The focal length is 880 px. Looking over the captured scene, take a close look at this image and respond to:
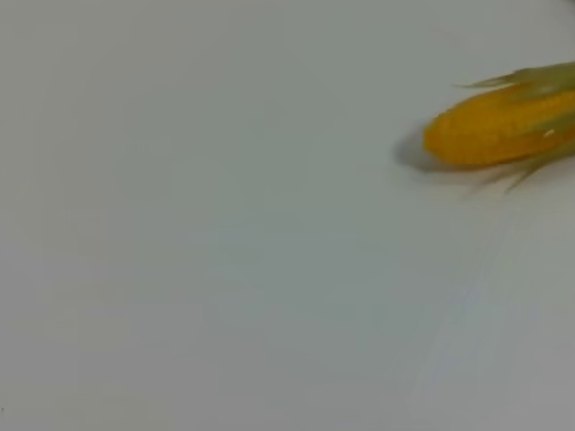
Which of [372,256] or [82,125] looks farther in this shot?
[82,125]

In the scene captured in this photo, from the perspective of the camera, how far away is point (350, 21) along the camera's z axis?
51.4cm

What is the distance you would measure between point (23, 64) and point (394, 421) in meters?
0.298

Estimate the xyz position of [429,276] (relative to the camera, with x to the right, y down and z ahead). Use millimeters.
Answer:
(64, 28, 395)

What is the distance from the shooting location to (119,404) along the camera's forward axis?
14.53 inches

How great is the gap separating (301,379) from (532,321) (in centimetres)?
10.2

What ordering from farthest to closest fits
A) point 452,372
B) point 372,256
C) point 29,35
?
point 29,35 > point 372,256 > point 452,372

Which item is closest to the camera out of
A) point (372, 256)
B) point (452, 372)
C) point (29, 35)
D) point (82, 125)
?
point (452, 372)

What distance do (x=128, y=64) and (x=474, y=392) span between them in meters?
0.271

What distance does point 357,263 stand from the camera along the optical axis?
0.403 meters

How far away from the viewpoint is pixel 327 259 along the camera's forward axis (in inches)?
15.97

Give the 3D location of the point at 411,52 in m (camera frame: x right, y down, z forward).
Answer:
(0.070, -0.092, 0.492)

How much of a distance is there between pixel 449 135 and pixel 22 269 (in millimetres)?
206

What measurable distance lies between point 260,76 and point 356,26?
68mm

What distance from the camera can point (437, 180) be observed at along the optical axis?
43.1 cm

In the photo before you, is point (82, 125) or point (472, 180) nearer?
point (472, 180)

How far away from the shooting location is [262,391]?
1.203 ft

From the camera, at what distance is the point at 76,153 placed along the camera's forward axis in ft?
1.517

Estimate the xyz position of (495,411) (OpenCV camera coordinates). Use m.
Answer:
(0.084, 0.079, 0.351)

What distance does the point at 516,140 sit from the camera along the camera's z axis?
40.6 cm

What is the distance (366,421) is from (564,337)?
0.303ft

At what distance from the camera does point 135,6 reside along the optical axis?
0.537 meters

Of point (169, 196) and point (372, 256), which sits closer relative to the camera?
point (372, 256)
